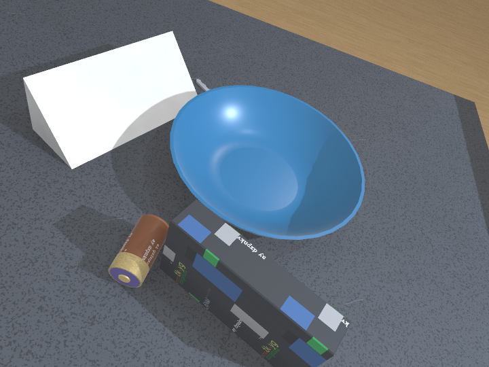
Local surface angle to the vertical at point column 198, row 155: 54 degrees
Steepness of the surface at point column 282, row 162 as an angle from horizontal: 0 degrees
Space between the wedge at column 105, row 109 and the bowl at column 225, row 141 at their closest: 39mm
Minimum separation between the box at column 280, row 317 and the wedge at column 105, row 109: 117mm
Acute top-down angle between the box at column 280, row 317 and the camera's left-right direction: 36 degrees
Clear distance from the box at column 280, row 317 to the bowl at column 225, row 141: 18mm
